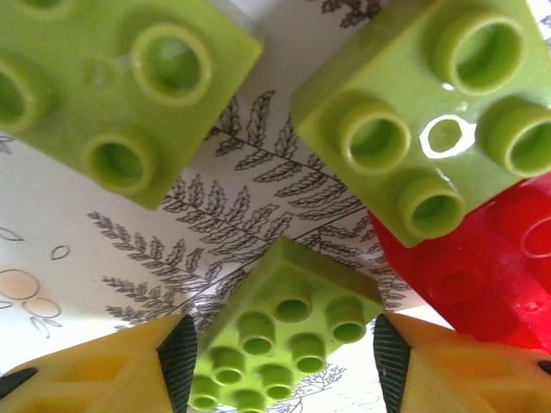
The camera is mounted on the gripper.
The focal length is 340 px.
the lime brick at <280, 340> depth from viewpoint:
8.9 centimetres
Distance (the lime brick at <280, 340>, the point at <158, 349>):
3.2 centimetres
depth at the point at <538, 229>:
5.5 centimetres
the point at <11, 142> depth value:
6.8 centimetres
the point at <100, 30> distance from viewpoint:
4.0 centimetres
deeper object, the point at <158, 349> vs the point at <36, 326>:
The point at <36, 326>
